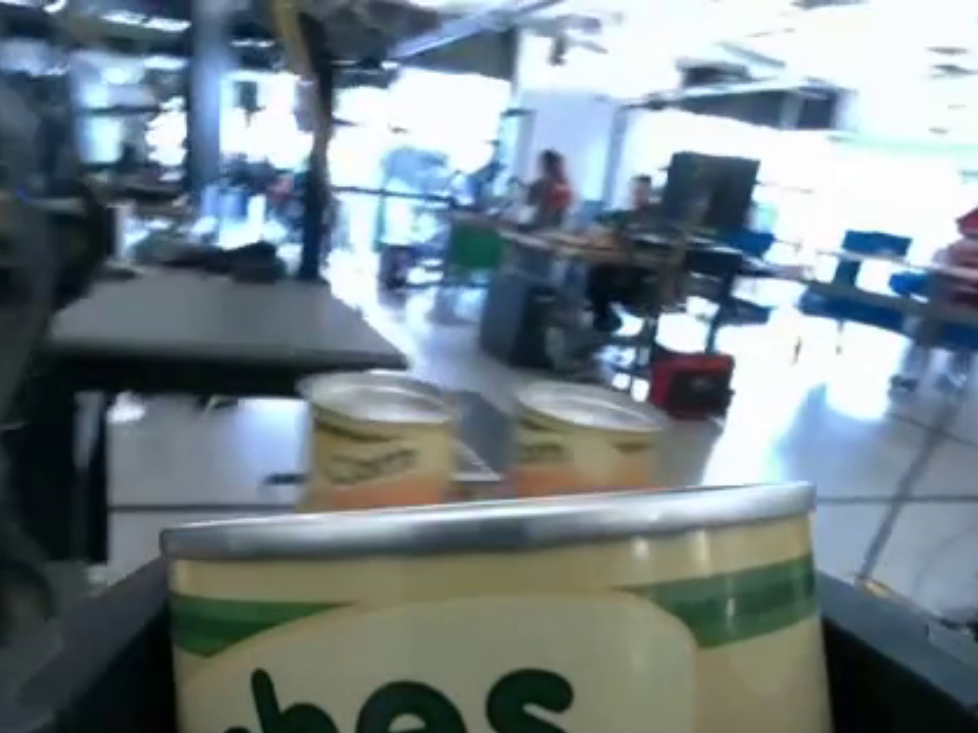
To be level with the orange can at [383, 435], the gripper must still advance 17.6cm.
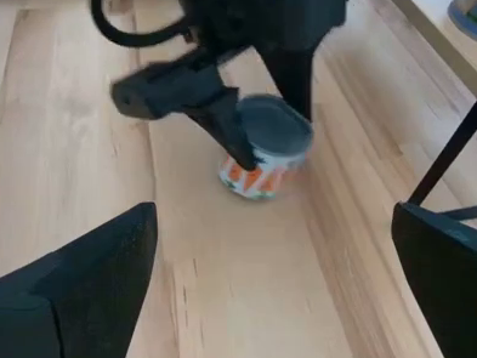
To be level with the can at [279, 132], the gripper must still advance 18.8cm.
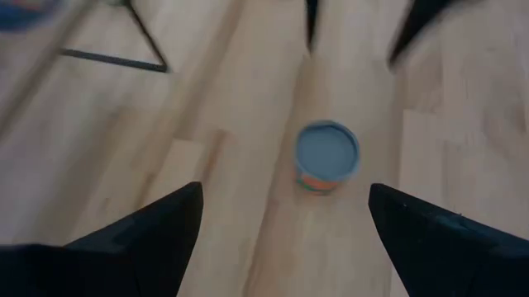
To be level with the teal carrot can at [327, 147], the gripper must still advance 15.4cm.
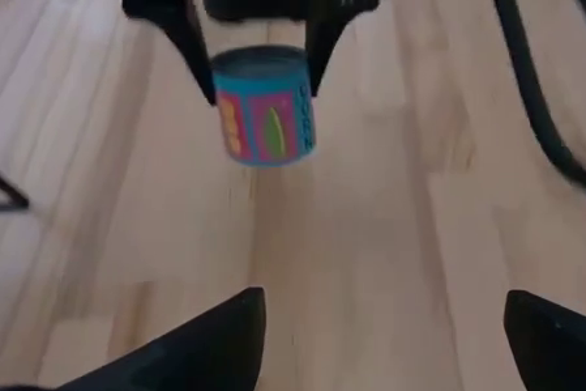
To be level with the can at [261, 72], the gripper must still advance 16.3cm.
